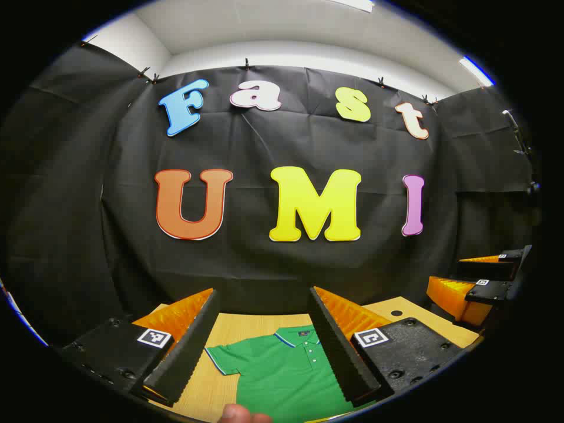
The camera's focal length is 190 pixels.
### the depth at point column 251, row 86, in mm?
671mm

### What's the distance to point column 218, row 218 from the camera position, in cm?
58.3cm

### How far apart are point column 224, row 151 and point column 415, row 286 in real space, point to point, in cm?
104.7cm

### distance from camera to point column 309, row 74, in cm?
70.9cm

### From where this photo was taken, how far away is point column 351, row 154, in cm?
67.1cm

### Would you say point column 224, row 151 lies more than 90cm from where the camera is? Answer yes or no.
no

